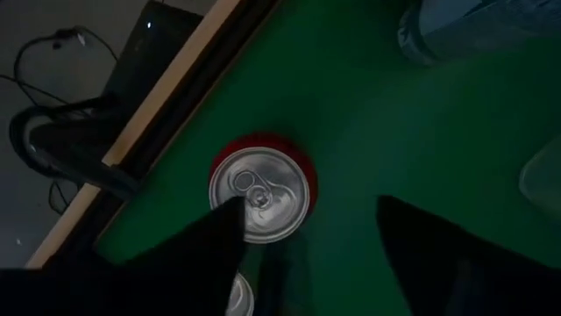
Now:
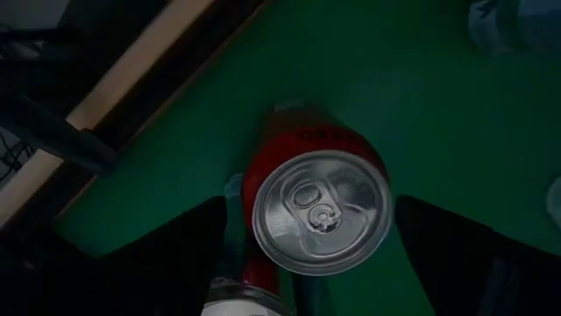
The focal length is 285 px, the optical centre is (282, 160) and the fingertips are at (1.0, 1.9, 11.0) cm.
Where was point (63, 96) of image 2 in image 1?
[100, 145]
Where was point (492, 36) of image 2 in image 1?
[416, 53]
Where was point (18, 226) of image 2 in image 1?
[69, 249]
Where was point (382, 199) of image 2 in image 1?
[301, 180]
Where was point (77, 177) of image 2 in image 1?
[111, 205]
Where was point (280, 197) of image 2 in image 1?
[228, 185]
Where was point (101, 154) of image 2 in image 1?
[126, 182]
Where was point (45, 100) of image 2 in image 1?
[88, 149]
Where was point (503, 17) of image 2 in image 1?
[415, 37]
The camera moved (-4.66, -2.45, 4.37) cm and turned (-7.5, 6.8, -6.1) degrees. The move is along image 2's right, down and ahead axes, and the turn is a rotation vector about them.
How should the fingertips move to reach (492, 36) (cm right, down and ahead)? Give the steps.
Same point in image 1: (416, 53)
Lens distortion: small
Corrected for the turn = (416, 53) rotated by (7.5, -6.8, 6.1) degrees = (395, 28)
Shift in x = 395 − 492 = -97 px
Pixels from centre = 395 − 282 = 113 px
Depth = (focal length × move right − pixels from centre × move ahead) / shift = (285 × (-4.66) − 113 × 4.37) / (-97) = (-1328.1 − 493.81) / (-97) = -1821.91 / (-97) = 18.8 cm
Right of the camera ≈ 14.1 cm
Down from the camera ≈ -8.3 cm
Offset = (right, down, depth) − fingertips = (14.1, -8.3, 18.8) − (1.0, 1.9, 11.0) = (13.1, -10.2, 7.8) cm
If I closed now, would that point be between the fingertips? no
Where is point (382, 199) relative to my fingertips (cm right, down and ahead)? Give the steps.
Same point in image 1: (301, 180)
Lens distortion: small
Corrected for the turn = (301, 180) rotated by (7.5, -6.8, 6.1) degrees = (267, 143)
Shift in x = 267 − 382 = -115 px
Pixels from centre = 267 − 282 = -15 px
Depth = (focal length × move right − pixels from centre × move ahead) / shift = (285 × (-4.66) − (-15) × 4.37) / (-115) = (-1328.1 − (-65.55)) / (-115) = -1262.55 / (-115) = 11.0 cm
Right of the camera = (x − centre x) × depth / focal length = (382 − 282) × 11.0 / 285 = 3.9 cm
Down from the camera = (y − centre y) × depth / focal length = (199 − 160) × 11.0 / 285 = 1.5 cm
Offset = (right, down, depth) − fingertips = (3.9, 1.5, 11.0) − (1.0, 1.9, 11.0) = (2.9, -0.4, 0.0) cm
If I closed now, would that point be between the fingertips? maybe
